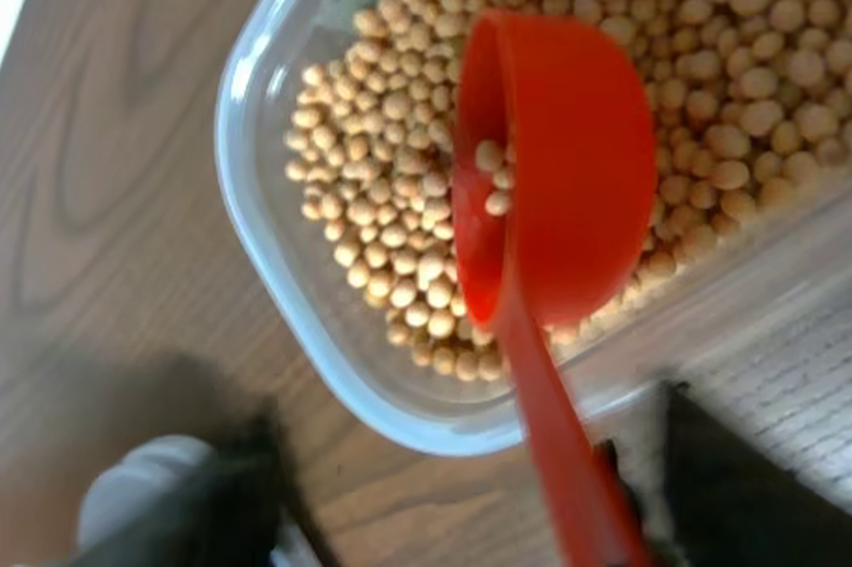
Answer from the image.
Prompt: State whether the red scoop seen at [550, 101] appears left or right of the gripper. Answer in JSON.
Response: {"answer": "right"}

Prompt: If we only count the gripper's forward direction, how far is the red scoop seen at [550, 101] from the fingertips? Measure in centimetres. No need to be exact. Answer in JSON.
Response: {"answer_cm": 2}

